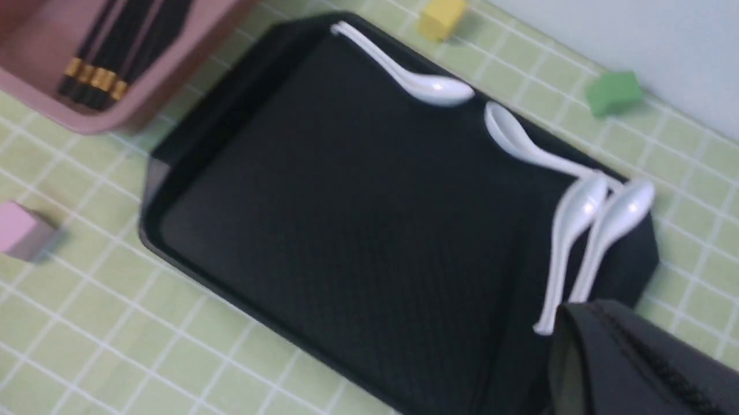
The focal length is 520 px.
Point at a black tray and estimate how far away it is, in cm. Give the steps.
Pixel: (342, 206)
Endpoints: (203, 100), (537, 314)
Span in pixels = sqrt((537 - 203)**2 + (314 - 100)**2) = 397 px
Physical span ~ 35.9 cm
Depth = focal length * physical span / span in pixels = 520 * 35.9 / 397 = 47.0 cm
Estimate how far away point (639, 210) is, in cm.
47.9
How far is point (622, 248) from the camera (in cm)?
47.3
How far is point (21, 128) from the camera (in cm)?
49.4
